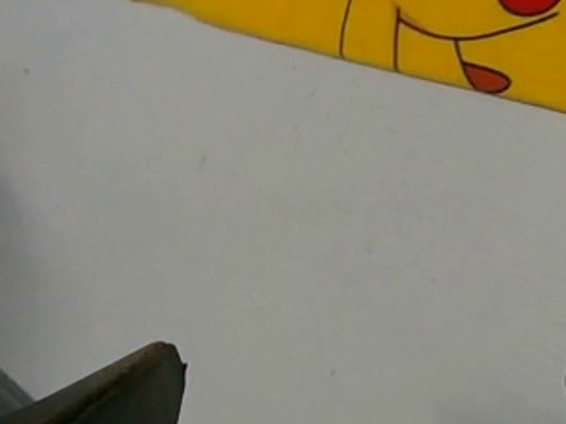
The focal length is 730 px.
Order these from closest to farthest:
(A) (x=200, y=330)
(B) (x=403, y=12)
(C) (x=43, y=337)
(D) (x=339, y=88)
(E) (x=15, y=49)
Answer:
(B) (x=403, y=12) → (D) (x=339, y=88) → (A) (x=200, y=330) → (C) (x=43, y=337) → (E) (x=15, y=49)

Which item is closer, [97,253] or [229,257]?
[229,257]

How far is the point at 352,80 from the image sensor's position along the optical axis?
351 mm

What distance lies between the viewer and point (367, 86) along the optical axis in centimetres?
34.5

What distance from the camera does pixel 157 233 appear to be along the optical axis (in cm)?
44.3

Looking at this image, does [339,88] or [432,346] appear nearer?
[432,346]

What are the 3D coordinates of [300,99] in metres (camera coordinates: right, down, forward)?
(0.010, -0.056, 0.373)

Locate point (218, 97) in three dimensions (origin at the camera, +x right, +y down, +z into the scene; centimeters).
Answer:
(-3.3, -6.1, 41.5)

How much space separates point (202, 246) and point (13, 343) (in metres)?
0.21

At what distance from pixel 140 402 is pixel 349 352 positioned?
0.727 feet

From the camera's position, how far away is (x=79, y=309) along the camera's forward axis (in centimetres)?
49.4

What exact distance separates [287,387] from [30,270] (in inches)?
9.74

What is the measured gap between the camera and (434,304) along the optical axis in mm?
311

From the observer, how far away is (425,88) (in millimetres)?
323

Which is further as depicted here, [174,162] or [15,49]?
[15,49]

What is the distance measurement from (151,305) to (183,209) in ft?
0.20

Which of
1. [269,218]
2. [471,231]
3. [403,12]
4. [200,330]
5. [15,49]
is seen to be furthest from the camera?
[15,49]

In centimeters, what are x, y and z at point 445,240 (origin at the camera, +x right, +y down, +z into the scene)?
(7.0, 1.2, 30.9)

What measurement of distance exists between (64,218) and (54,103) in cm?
7.9

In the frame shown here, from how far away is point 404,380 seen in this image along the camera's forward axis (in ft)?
1.04

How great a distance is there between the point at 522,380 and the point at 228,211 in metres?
0.19

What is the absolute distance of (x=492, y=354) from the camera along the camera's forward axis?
29.0cm

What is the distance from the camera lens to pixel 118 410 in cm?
12.0
